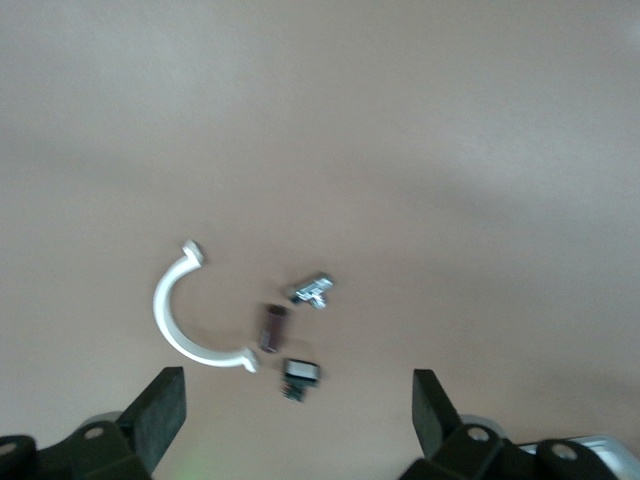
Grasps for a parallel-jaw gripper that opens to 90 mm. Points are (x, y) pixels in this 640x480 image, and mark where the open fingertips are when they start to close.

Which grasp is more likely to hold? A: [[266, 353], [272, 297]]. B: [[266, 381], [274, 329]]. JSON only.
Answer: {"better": "A", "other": "finger_hits_object"}

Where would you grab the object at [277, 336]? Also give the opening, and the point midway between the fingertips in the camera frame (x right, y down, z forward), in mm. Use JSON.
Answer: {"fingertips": [[257, 323], [290, 328]], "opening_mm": 47, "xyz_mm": [-68, 115, 543]}

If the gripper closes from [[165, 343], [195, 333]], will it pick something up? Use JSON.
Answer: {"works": true}

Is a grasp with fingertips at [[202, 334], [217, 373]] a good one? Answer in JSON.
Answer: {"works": true}

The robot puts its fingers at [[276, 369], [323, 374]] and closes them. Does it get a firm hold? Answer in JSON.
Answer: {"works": true}

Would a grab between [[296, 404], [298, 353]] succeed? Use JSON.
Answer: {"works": true}

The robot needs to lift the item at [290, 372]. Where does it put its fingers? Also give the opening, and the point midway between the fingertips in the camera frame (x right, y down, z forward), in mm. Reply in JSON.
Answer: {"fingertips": [[270, 369], [326, 382]], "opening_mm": 84, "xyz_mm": [-36, 193, 567]}

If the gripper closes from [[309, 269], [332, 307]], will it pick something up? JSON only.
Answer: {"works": true}

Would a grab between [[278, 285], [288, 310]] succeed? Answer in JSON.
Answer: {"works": false, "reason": "misses"}

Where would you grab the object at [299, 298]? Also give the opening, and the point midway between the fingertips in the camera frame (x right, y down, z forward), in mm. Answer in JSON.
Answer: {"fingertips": [[303, 274], [323, 310]], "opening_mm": 60, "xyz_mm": [-13, 66, 530]}

